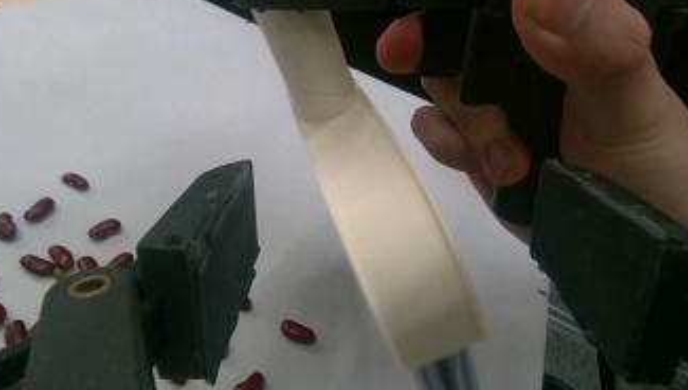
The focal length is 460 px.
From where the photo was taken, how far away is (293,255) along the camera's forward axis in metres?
0.26

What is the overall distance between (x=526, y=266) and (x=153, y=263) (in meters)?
0.29

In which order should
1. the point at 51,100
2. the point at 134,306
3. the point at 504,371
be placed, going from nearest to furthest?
the point at 134,306, the point at 504,371, the point at 51,100

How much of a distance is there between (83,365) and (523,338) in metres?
0.25

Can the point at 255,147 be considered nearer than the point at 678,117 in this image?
No

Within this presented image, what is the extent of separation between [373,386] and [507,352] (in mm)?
83

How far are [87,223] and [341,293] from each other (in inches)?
5.47

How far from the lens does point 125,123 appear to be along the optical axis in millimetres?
316

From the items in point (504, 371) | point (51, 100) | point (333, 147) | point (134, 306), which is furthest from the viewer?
point (51, 100)

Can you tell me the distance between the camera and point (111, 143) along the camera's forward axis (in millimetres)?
296

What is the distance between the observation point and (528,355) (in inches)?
9.96

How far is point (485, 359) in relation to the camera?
0.797ft

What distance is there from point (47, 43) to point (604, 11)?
40.7 centimetres

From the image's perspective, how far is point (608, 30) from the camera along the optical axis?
10.3 centimetres

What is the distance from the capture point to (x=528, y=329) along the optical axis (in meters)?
0.27

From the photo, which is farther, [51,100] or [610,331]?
[51,100]

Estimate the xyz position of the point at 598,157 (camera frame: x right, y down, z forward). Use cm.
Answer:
(8.1, -1.2, 14.4)

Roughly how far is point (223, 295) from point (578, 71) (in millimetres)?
96

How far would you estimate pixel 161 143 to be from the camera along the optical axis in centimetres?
31.1

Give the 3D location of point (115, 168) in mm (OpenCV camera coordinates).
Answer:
(-139, -16, 279)

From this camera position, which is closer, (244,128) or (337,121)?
(337,121)

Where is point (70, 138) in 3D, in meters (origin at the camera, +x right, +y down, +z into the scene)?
(-0.171, -0.035, 0.288)

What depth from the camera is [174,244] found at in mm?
72
